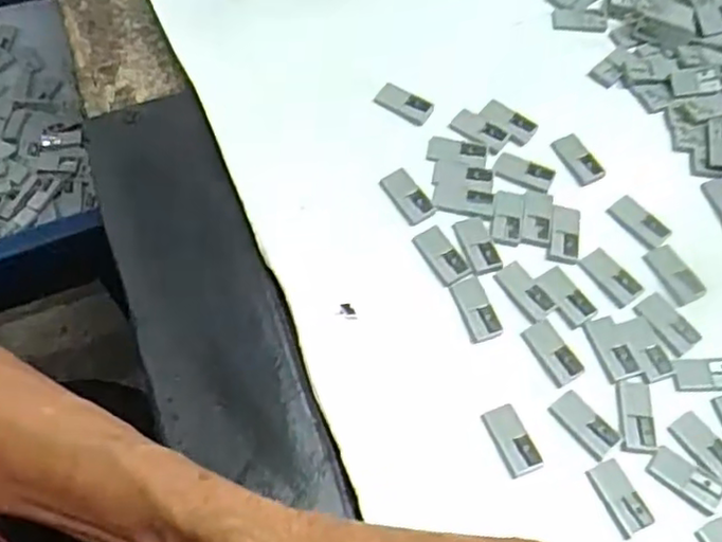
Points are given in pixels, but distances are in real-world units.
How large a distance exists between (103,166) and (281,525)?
0.19m

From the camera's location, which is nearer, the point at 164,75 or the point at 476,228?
the point at 476,228

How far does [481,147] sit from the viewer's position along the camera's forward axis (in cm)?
33.4

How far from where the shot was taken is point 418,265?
0.31 meters

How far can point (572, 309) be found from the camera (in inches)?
11.86

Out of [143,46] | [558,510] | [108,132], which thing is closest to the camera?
[558,510]

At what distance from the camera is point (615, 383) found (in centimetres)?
28.7

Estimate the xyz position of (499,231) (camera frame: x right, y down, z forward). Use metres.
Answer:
(0.062, -0.018, 0.315)

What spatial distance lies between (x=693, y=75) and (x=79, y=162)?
0.41 metres

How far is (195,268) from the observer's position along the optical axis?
294mm

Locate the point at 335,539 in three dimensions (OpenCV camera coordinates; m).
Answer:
(-0.007, 0.073, 0.192)

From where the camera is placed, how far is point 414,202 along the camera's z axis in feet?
1.05

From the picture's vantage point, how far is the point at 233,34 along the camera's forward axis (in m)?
0.43

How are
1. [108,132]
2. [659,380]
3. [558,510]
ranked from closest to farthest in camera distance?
[558,510]
[659,380]
[108,132]

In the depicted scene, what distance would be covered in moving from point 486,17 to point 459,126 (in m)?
0.18

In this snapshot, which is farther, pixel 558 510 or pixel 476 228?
pixel 476 228

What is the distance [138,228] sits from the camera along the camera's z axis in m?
0.30

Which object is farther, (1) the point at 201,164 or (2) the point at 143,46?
(2) the point at 143,46

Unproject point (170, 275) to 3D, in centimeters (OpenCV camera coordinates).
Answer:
(-7.9, 0.2, 29.2)

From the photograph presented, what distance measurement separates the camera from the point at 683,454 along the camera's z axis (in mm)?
274

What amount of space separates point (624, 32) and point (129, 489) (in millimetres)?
335

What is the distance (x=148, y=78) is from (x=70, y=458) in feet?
0.69

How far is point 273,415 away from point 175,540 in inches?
2.83
